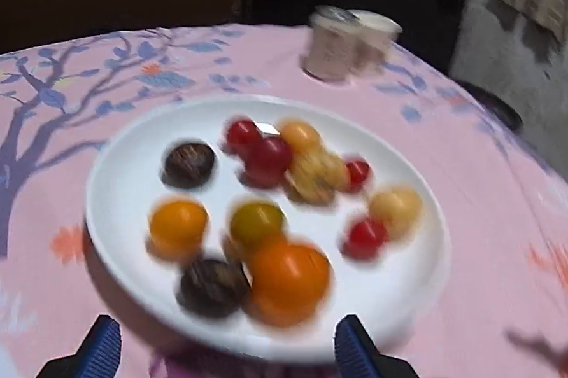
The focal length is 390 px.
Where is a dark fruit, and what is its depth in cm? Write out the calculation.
Position in the image: (213, 286)
Edge pixels: (180, 281), (248, 295)
Apparent size = sqrt((248 - 180)^2 + (295 - 281)^2) = 69 px
Physical size: about 3.7 cm
Distance from the camera = focal length * physical size / apparent size = 390 * 3.7 / 69 = 20.9 cm
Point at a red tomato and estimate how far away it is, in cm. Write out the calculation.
Position in the image: (368, 234)
Edge pixels: (356, 259), (375, 219)
Apparent size = sqrt((375 - 356)^2 + (259 - 219)^2) = 44 px
Physical size: about 3.0 cm
Distance from the camera = focal length * physical size / apparent size = 390 * 3.0 / 44 = 26.6 cm
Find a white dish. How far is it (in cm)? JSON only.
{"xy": [386, 292], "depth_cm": 24.0}
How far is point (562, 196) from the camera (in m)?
0.349
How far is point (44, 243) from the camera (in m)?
0.252
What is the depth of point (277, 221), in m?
0.234
